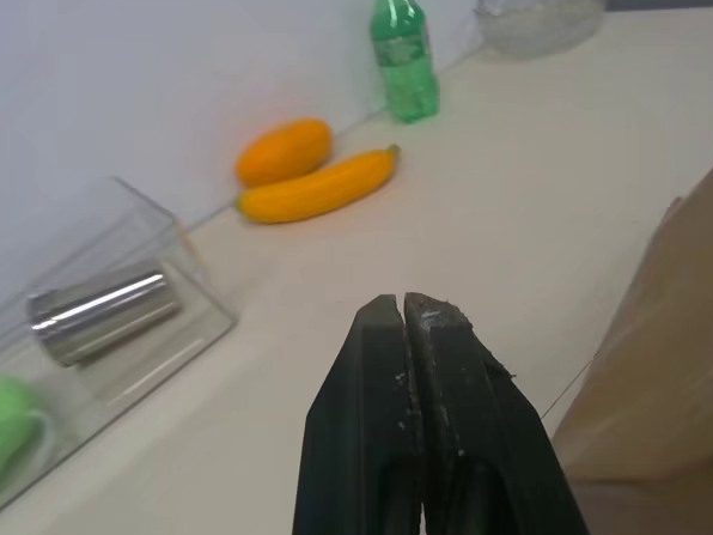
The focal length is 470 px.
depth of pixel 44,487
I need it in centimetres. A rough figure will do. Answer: Around 29 cm.
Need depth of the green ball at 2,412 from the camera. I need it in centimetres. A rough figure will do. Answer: Around 30 cm.
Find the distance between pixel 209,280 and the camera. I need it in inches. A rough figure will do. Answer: Around 16 in.
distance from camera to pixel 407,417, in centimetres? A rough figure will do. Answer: Around 6 cm.
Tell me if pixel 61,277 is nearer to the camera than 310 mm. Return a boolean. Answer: False
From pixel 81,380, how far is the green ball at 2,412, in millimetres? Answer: Around 52 mm.
